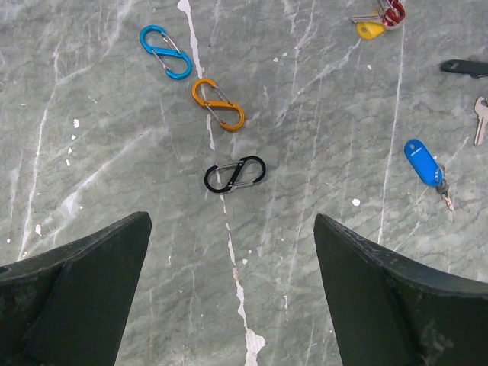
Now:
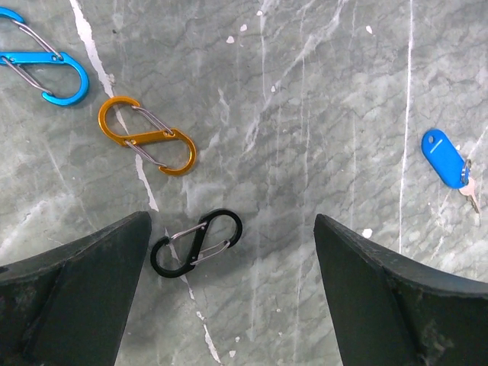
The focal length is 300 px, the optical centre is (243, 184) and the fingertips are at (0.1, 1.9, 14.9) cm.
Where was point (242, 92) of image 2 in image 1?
[278, 91]
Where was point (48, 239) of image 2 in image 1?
[148, 151]
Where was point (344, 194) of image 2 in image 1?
[340, 170]
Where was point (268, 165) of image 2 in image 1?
[289, 138]
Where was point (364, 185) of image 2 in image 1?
[357, 167]
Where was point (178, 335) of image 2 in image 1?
[210, 235]
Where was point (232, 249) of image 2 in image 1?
[257, 187]
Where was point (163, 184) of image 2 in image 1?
[220, 135]
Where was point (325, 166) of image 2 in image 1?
[328, 147]
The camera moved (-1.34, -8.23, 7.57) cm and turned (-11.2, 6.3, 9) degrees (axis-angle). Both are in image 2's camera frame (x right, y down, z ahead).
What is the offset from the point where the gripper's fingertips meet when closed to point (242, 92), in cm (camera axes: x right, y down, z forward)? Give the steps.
In image 1: (278, 91)
Lens distortion: small
Without the rotation = (278, 91) rotated by (11.2, -6.3, -9) degrees = (225, 20)
Shift in y = 20 - 92 = -72 px
Pixels from centre = 20 - 184 = -164 px
Depth = (focal length · move down - pixels from centre · move ahead) / shift = (300 · (-8.23) - (-164) · 7.57) / (-72) = (-2469 - (-1241.48)) / (-72) = -1227.52 / (-72) = 17.0 cm
Right of the camera = (x - centre x) · depth / focal length = (242 - 243) · 17.0 / 300 = -0.1 cm
Down from the camera = (y - centre y) · depth / focal length = (92 - 184) · 17.0 / 300 = -5.2 cm
From the fingertips = (right, down, depth) - fingertips = (-0.1, -5.2, 17.0) - (0.1, 1.9, 14.9) = (-0.2, -7.1, 2.1) cm
Between the fingers? no
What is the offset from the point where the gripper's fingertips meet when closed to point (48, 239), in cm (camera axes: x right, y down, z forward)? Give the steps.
In image 1: (148, 151)
Lens distortion: small
Without the rotation = (148, 151) rotated by (11.2, -6.3, -9) degrees = (97, 106)
Shift in y = 106 - 239 = -133 px
Pixels from centre = 106 - 184 = -78 px
Depth = (focal length · move down - pixels from centre · move ahead) / shift = (300 · (-8.23) - (-78) · 7.57) / (-133) = (-2469 - (-590.46)) / (-133) = -1878.54 / (-133) = 14.1 cm
Right of the camera = (x - centre x) · depth / focal length = (48 - 243) · 14.1 / 300 = -9.2 cm
Down from the camera = (y - centre y) · depth / focal length = (239 - 184) · 14.1 / 300 = 2.6 cm
From the fingertips = (right, down, depth) - fingertips = (-9.2, 2.6, 14.1) - (0.1, 1.9, 14.9) = (-9.3, 0.7, -0.8) cm
Between the fingers? no
